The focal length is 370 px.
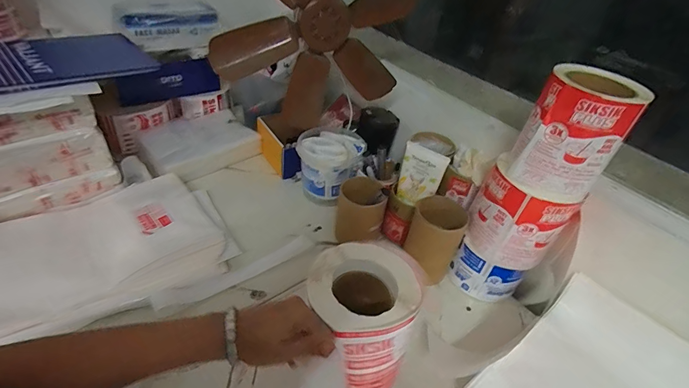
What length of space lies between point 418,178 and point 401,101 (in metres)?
0.218

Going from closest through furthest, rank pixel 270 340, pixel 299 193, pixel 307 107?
pixel 270 340, pixel 307 107, pixel 299 193

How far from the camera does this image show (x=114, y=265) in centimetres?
52.7

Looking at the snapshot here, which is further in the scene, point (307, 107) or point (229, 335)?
point (307, 107)

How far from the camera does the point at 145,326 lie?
1.120ft

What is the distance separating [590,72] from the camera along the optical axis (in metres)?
0.430

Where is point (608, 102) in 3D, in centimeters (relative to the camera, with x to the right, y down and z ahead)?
(28.0, -9.7, 38.7)

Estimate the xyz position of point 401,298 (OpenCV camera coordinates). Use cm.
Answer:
(6.6, 12.1, 42.1)

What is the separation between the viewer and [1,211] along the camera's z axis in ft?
1.797

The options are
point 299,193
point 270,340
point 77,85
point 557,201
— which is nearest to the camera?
point 270,340

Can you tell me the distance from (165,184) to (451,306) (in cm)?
54.6

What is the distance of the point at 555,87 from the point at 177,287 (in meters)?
0.564

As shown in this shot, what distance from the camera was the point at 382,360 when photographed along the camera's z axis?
0.398 meters

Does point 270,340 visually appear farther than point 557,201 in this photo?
No

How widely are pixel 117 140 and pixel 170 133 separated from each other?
0.340 ft

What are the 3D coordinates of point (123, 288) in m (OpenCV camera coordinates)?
(-0.309, 0.131, 0.510)

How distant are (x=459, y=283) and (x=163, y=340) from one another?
0.444 meters

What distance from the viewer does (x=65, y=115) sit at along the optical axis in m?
0.540

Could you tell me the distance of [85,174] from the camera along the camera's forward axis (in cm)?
60.4

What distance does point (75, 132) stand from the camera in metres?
0.562

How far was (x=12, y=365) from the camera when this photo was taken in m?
0.298

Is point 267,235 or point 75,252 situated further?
point 267,235

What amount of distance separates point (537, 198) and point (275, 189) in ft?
1.615
